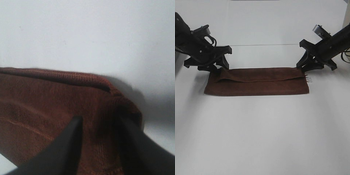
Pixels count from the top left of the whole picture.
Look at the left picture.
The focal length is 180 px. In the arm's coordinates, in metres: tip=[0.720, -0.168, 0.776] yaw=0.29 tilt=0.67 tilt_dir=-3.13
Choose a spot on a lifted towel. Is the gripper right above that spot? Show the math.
Lifted towel: at (35, 105)
Going straight down, the gripper lands at: (99, 127)
Gap right in the image ≈ -0.086 m
Gap up in the image ≈ -0.006 m (measured in the arm's xy plane; from this camera angle, the point appears above the landing spot)
Image right, in the arm's axes = (cos(yaw), sin(yaw)) = (cos(0.29), sin(0.29)) = (0.958, 0.286)
Image up, in the arm's axes = (-sin(yaw), cos(yaw)) = (-0.286, 0.958)
Move = gap right × image right + gap up × image up = -0.086 × (0.958, 0.286) + (-0.006) × (-0.286, 0.958) = (-0.081, -0.030) m
Goal = tip + move = (0.720, -0.168) + (-0.081, -0.030) = (0.639, -0.198) m
Length of the move = √((-0.081)² + (-0.030)²) = 0.086 m
Lined up (within 0.02 m)? 0.086 ≥ 0.02, so no
